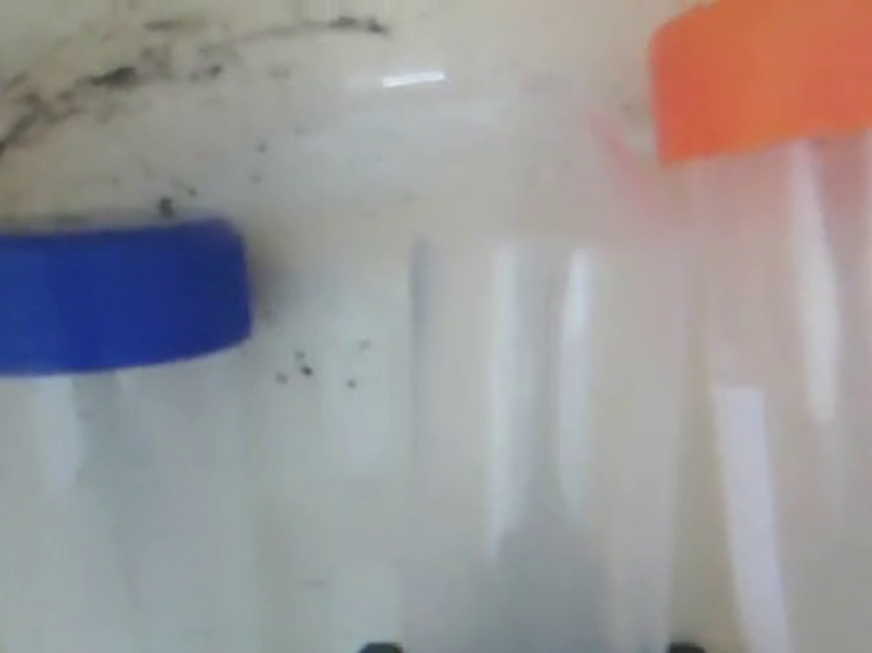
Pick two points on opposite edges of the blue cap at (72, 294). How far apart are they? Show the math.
Physical size ~ 1.4 cm
Edges: (70, 230), (76, 372)
Apparent size = sqrt((76 - 70)**2 + (372 - 230)**2) = 142 px
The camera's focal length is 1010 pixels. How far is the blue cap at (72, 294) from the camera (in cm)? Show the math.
Distance from the camera = focal length * physical size / apparent size = 1010 * 1.4 / 142 = 10.0 cm
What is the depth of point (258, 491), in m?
0.132
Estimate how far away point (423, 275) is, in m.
0.124
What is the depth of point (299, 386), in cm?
12.9
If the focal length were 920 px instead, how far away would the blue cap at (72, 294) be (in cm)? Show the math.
Distance from the camera = focal length * physical size / apparent size = 920 * 1.4 / 142 = 9.1 cm
